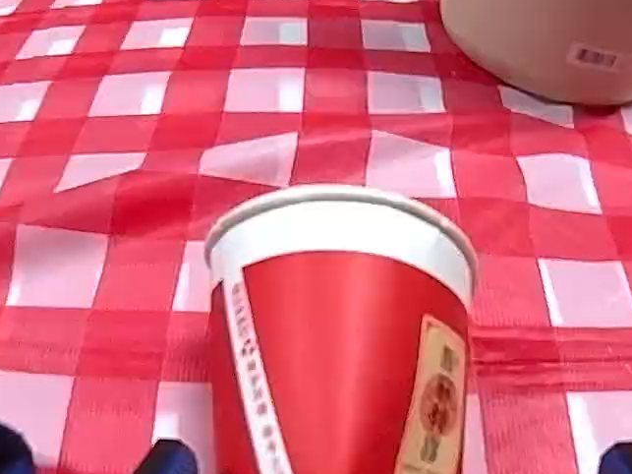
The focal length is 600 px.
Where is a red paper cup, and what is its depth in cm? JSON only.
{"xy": [346, 386], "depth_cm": 12.2}
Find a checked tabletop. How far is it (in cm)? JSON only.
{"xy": [17, 170], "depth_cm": 21.8}
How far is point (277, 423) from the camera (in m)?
0.119
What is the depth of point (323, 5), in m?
0.312
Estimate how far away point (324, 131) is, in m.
0.231
